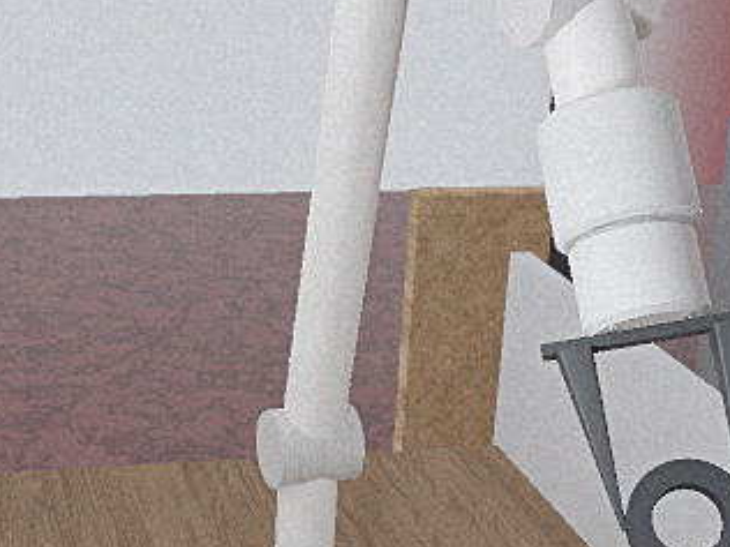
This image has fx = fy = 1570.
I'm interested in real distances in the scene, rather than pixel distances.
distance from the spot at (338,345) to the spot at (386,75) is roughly 196 mm
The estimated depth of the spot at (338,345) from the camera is 1085 mm.
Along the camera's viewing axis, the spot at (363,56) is 990 mm out.
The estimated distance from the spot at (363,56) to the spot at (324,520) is 353 mm.
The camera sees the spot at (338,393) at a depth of 1107 mm.
